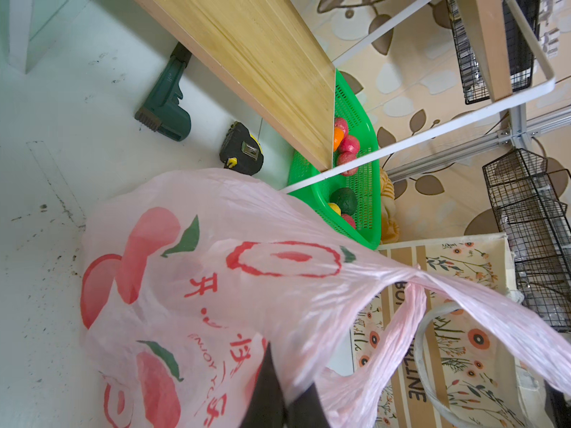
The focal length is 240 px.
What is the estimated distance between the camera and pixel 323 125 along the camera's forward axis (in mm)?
314

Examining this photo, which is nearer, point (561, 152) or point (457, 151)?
point (561, 152)

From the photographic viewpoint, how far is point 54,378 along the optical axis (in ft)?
0.663

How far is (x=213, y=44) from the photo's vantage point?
0.652 feet

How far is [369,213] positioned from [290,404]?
21.90 inches

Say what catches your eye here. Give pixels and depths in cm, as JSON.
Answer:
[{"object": "tape measure", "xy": [242, 150], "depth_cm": 37.6}]

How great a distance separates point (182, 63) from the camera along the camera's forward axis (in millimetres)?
351

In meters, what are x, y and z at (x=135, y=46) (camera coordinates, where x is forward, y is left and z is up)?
(0.318, 0.200, 0.209)

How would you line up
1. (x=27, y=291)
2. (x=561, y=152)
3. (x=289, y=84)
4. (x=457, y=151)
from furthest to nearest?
(x=457, y=151), (x=561, y=152), (x=289, y=84), (x=27, y=291)

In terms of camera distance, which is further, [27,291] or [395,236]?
[395,236]

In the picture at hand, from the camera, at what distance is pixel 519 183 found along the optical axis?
0.643 meters

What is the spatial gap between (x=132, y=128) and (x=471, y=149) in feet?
3.004

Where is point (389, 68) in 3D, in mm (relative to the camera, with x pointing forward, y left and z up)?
(576, -253, 329)

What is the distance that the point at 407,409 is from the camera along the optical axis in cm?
45.6

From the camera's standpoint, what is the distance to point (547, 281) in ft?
1.799

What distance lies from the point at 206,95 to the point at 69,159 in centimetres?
21.5

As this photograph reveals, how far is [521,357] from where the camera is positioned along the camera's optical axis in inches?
3.97

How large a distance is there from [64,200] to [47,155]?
0.140 feet
